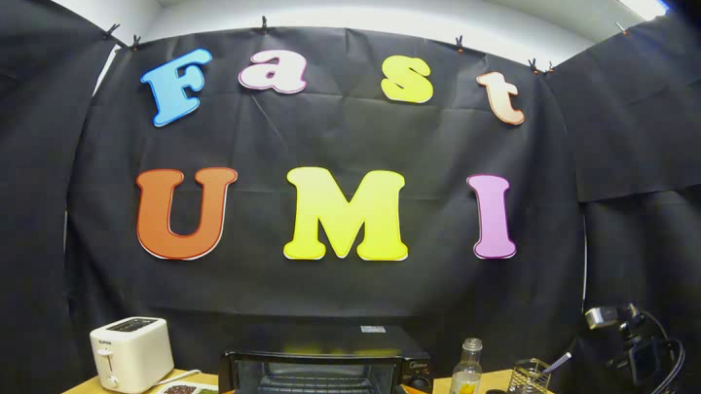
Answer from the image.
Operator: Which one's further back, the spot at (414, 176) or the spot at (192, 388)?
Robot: spot at (414, 176)
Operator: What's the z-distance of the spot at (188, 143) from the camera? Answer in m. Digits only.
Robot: 0.801
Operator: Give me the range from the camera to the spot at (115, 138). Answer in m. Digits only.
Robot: 0.732
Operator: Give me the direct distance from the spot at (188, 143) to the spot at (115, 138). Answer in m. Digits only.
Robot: 0.249
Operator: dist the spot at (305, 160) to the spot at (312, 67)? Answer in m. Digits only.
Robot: 0.384
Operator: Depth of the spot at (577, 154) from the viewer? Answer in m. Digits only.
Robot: 0.951
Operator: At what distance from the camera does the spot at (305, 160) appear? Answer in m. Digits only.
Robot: 0.872
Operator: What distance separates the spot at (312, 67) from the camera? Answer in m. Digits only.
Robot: 0.952
